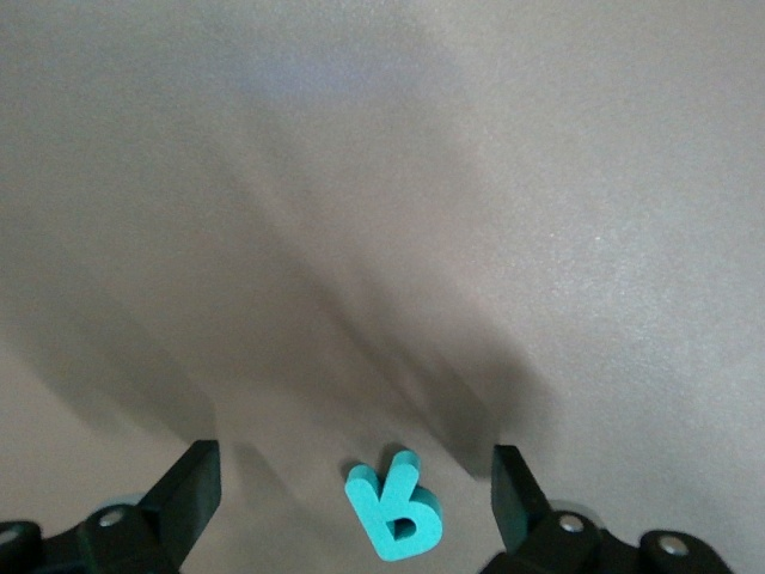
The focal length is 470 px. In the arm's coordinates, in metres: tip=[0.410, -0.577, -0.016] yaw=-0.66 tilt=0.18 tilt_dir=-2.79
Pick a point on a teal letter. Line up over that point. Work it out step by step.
Teal letter: at (399, 517)
Going straight down, the gripper lands at: (357, 467)
Gap right in the picture ~ 0.016 m
Gap up in the picture ~ -0.008 m
Picture right, in the arm's axes = (cos(yaw), sin(yaw)) = (cos(-0.66), sin(-0.66)) = (0.790, -0.613)
Picture up, in the arm's axes = (-sin(yaw), cos(yaw)) = (0.613, 0.790)
Move = gap right * picture right + gap up * picture up = 0.016 * (0.790, -0.613) + (-0.008) * (0.613, 0.790) = (0.008, -0.016) m
Target = tip + move = (0.410, -0.577) + (0.008, -0.016) = (0.418, -0.593) m
Distance to move = sqrt(0.008**2 + (-0.016)**2) = 0.018 m
Lined up before moving (within 0.02 m)? 0.018 < 0.02, so yes
